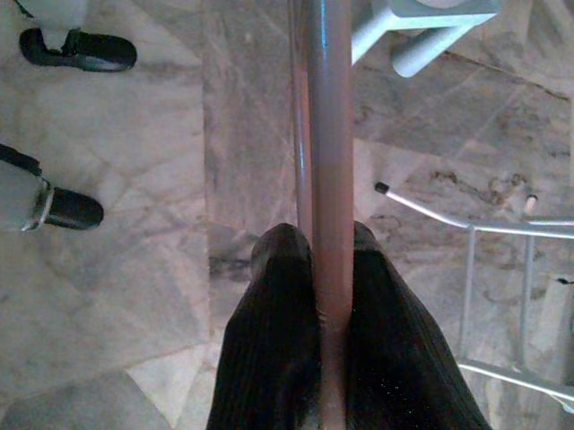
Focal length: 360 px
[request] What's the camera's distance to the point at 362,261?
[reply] It's about 7.1 centimeters away.
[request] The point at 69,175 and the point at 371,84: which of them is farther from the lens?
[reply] My answer is the point at 371,84.
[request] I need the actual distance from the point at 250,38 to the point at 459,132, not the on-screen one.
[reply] Somewhere around 62.6 centimeters.
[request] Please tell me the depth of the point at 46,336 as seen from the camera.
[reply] Maybe 67.9 centimeters.
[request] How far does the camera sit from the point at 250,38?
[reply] About 80.6 centimeters.
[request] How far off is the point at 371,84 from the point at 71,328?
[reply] About 86.3 centimeters apart.
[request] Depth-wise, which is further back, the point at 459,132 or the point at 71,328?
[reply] the point at 459,132
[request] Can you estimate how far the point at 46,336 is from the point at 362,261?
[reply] Just about 79.9 centimeters.
